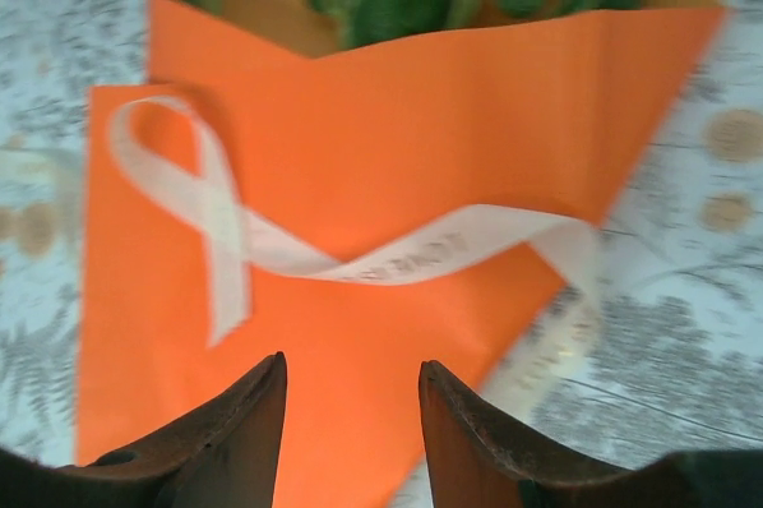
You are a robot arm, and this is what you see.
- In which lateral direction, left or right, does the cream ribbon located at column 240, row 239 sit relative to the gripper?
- Left
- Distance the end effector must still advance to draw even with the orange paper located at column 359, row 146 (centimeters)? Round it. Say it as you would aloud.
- Fourteen centimetres
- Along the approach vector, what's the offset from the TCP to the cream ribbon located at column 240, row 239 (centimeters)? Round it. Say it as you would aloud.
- Thirteen centimetres
